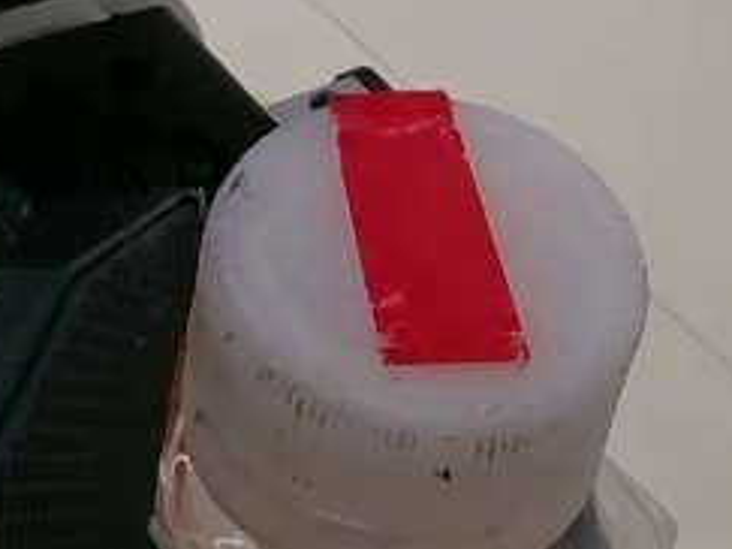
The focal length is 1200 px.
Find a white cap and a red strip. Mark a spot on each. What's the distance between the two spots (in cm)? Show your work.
White cap: at (402, 484), depth ≈ 9.3 cm
Red strip: at (429, 251), depth ≈ 10.1 cm
Difference across the image ≈ 1.7 cm
Depth difference = 10.1 − 9.3 = 0.8 cm
Straight-line distance = √(difference across the image² + depth difference²) = √(1.7² + 0.8²) = 1.9 cm
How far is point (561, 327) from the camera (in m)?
0.098
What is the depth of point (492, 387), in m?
0.093
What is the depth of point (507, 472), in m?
0.094
